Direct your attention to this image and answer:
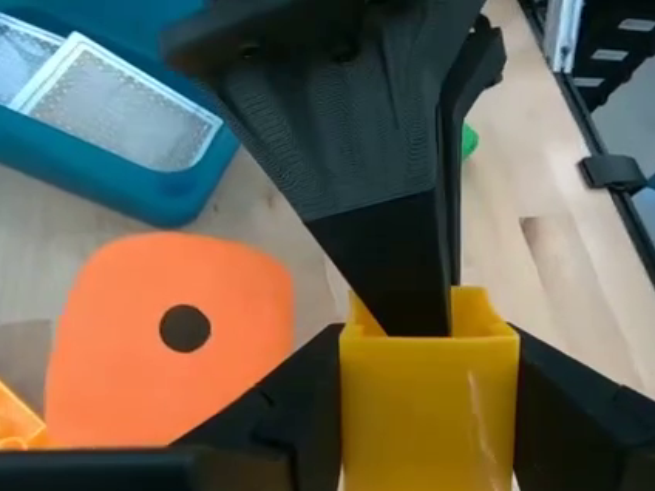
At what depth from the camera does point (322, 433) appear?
0.246ft

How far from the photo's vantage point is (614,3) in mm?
494

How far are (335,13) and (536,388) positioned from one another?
70mm

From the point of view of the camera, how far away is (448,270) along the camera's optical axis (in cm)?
10.5

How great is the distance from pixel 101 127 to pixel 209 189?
0.061 meters

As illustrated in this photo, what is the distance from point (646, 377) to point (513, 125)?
0.661ft

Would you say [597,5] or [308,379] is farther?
[597,5]

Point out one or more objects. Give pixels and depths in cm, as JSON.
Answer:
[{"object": "yellow block", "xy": [428, 409], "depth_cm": 8.6}]

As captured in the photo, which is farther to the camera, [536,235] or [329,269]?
[536,235]

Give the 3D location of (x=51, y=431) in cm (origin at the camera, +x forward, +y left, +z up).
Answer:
(16.9, 8.9, -6.1)

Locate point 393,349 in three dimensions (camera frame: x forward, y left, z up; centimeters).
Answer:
(8.6, -1.2, -1.8)

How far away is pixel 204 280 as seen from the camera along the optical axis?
188 millimetres

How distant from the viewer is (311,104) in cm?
9.8

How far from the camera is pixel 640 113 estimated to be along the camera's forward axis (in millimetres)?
1729

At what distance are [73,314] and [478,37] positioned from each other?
0.155 meters

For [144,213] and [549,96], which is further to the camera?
[549,96]

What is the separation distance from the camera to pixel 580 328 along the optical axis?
12.02 inches

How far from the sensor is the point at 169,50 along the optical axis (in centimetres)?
8.9
